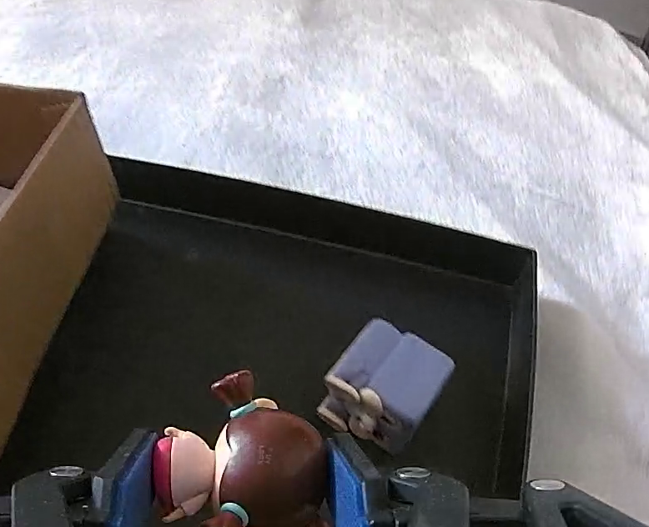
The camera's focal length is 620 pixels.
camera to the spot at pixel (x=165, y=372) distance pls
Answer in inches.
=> about 11.8 in
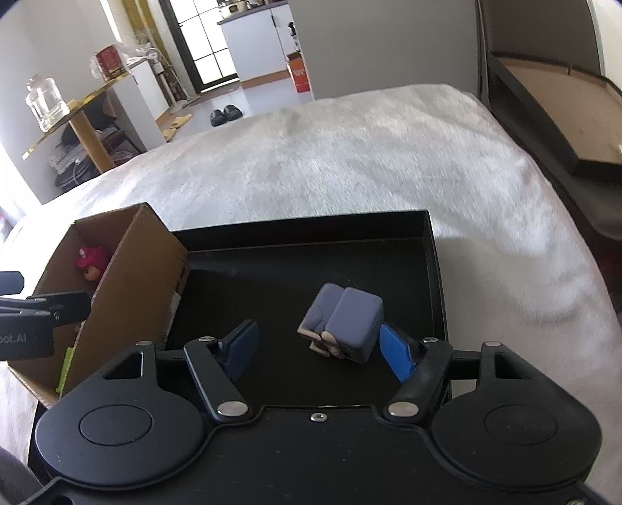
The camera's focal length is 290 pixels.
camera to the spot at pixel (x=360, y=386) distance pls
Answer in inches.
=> about 7.5 in
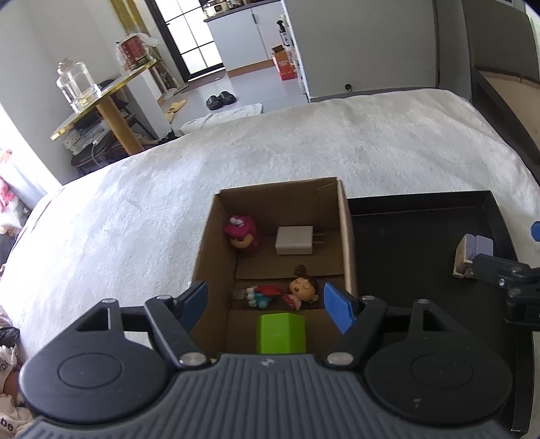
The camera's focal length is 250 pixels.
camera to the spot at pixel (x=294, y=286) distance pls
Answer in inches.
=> about 10.8 in
